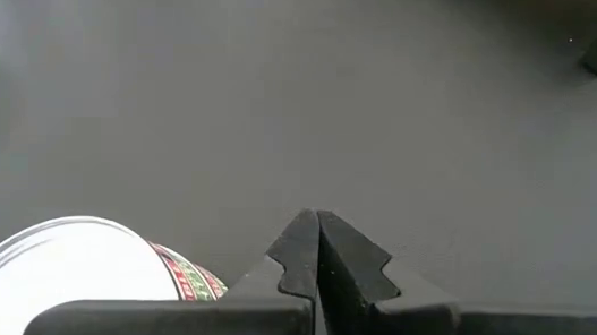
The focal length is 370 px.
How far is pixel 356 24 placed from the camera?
217mm

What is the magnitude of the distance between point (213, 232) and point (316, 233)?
3.94 inches

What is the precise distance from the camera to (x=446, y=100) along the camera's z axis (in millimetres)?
185

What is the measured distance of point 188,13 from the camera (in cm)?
25.0

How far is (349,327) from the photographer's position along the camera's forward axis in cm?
7.2

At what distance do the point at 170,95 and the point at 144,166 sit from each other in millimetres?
48

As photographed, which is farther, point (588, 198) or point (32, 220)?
point (32, 220)

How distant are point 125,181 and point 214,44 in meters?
0.102

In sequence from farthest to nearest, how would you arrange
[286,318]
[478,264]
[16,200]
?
[16,200], [478,264], [286,318]

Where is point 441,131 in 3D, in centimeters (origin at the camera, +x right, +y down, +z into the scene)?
(6.8, -1.7, 17.7)

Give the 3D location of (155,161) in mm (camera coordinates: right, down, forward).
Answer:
(-79, -3, 198)

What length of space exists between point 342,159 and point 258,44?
0.096 meters

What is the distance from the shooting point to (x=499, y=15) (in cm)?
20.2

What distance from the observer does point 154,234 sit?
7.05 inches

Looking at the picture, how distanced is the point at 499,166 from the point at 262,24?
6.24 inches

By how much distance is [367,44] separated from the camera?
0.209 meters

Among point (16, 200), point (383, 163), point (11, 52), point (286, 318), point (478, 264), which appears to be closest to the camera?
point (286, 318)

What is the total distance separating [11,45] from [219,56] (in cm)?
18.1

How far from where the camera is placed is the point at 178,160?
19.6 centimetres

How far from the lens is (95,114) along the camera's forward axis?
0.222 metres

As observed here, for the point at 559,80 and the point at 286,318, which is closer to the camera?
the point at 286,318

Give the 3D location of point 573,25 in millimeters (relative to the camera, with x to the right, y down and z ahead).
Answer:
(140, -73, 191)

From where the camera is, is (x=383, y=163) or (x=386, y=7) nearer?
(x=383, y=163)
